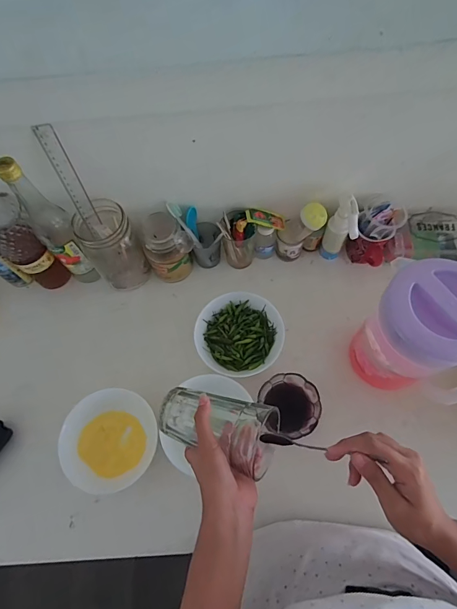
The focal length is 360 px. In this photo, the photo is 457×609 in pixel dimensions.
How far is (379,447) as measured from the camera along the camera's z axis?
32.7 centimetres

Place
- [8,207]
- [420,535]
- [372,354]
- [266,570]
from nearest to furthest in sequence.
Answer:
[420,535]
[266,570]
[372,354]
[8,207]

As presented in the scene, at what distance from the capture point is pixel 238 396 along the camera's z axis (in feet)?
1.789

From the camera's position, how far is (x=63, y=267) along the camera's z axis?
0.649 m

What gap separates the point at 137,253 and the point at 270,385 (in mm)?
332

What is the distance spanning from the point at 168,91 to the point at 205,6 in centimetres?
12.6

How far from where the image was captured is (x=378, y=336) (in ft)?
1.547

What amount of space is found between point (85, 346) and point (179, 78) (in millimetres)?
490

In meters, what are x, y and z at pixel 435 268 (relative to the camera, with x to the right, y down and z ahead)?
(0.246, -0.043, 0.428)

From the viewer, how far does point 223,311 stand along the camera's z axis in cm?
62.7

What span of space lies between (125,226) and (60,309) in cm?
23.8

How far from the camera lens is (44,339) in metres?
0.657

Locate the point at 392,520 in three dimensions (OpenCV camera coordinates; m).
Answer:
(0.149, 0.197, 0.329)

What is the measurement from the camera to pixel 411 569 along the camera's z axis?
352 mm

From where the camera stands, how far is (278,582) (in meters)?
0.359

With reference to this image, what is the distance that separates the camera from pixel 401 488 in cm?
32.5

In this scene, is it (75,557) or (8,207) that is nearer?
(75,557)

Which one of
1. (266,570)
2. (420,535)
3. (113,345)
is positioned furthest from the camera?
(113,345)

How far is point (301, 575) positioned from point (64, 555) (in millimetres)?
358

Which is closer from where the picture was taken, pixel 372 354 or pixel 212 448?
pixel 212 448

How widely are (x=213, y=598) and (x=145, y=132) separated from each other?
0.597 metres

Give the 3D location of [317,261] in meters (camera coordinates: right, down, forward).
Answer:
(0.171, -0.082, 0.689)
